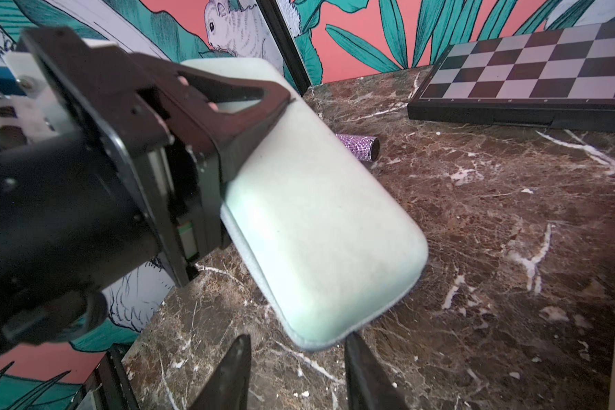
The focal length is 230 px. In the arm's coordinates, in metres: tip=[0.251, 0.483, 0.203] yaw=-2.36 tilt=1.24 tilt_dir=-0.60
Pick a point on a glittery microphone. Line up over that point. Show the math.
Glittery microphone: at (362, 146)
Going straight down, the gripper lands at: (306, 343)
Error right in the image ≈ 0.038 m
Error up in the image ≈ 0.289 m
Image right, in the arm's axes = (cos(yaw), sin(yaw)) = (cos(-2.36), sin(-2.36)) = (-0.710, -0.704)
Image up, in the arm's axes = (-sin(yaw), cos(yaw)) = (0.704, -0.710)
Move = error right · image right + error up · image up = 0.038 · (-0.710, -0.704) + 0.289 · (0.704, -0.710) = (0.176, -0.232) m
Target = tip + move = (0.251, 0.483) + (0.176, -0.232) = (0.427, 0.251) m
Length of the move = √(0.176² + (-0.232)²) = 0.291 m
Lined up before moving (within 0.02 m)? 0.291 ≥ 0.02, so no
